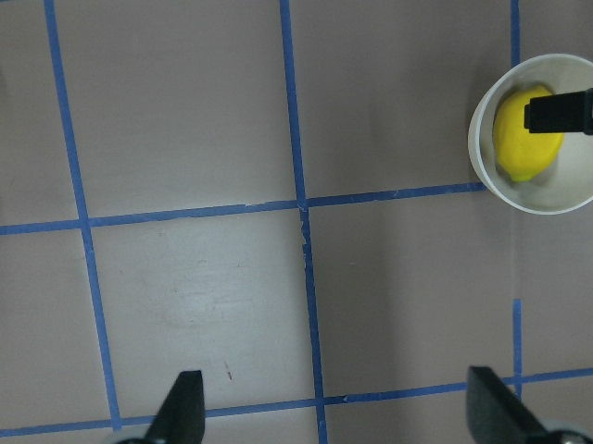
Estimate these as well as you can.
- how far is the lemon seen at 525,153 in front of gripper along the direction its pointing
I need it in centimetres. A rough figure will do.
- 28 centimetres
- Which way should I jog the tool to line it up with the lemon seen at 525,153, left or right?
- right
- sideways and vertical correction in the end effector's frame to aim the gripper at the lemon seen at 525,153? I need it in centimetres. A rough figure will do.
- 21 centimetres right, 10 centimetres up
